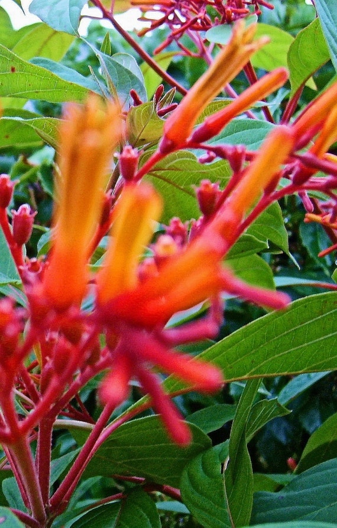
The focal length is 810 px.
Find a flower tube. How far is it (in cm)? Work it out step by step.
Pixel: (80, 195)
Opposite edges: (60, 309), (96, 96)
Size in pixels = sqrt((96 - 60)^2 + (309 - 96)^2) = 216 px
Physical size ≈ 2.4 cm
Depth = focal length * physical size / size in pixels = 810 * 2.4 / 216 = 9.0 cm
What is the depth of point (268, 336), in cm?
15.3
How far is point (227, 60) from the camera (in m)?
0.11
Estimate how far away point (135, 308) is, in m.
0.09
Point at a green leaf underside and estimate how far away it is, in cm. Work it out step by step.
Pixel: (145, 453)
Opposite edges: (93, 457), (209, 447)
Size in pixels = sqrt((209 - 93)^2 + (457 - 447)^2) = 116 px
Physical size ≈ 2.4 cm
Depth = focal length * physical size / size in pixels = 810 * 2.4 / 116 = 16.8 cm
